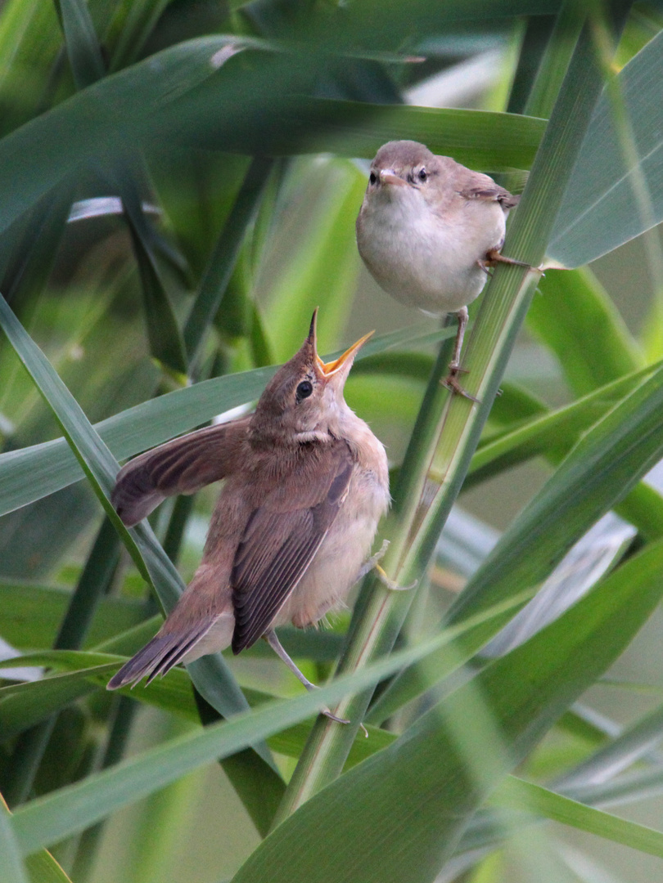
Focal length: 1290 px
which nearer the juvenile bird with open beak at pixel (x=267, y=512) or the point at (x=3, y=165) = point at (x=3, y=165)
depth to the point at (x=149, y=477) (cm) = 34.9
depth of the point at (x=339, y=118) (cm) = 35.4
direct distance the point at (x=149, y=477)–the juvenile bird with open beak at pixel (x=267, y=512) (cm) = 3.8
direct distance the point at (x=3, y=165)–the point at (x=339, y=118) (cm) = 9.6
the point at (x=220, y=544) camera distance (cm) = 37.1
